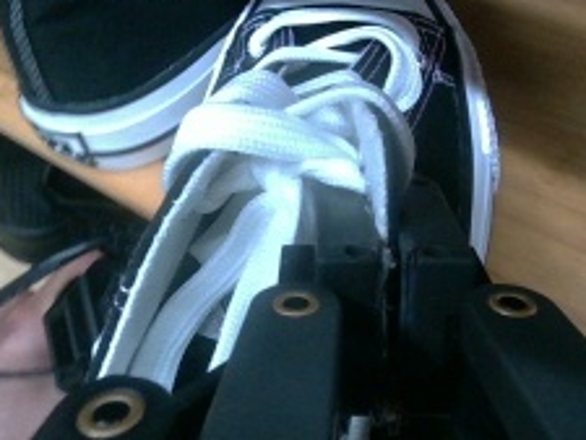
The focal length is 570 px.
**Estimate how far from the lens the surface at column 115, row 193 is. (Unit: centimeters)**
21.2 centimeters

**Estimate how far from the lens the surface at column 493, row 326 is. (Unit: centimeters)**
6.8 centimeters

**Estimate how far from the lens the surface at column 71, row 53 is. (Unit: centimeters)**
17.3 centimeters

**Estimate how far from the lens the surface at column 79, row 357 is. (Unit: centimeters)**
25.7 centimeters

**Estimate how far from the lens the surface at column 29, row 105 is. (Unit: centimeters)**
19.0 centimeters

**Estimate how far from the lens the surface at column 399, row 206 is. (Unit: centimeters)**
9.6 centimeters

